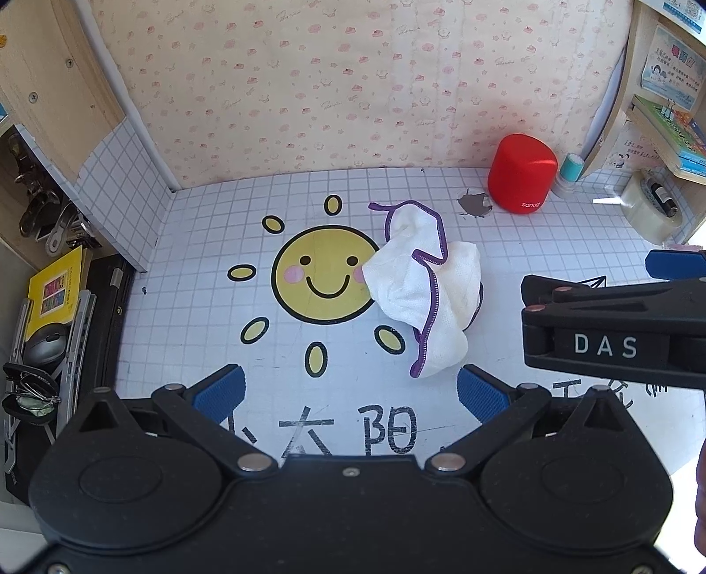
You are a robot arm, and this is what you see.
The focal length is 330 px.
What's the distance between the teal stamp at (570, 174) and the red speaker at (521, 174)? Answer in m. Answer: 0.108
What's the distance between the yellow sun drawing at (324, 275) and the white towel at (419, 287)? Answer in m. Answer: 0.120
What's the distance between the surface at (381, 451) and the surface at (229, 445)? Answer in m. Answer: 0.216
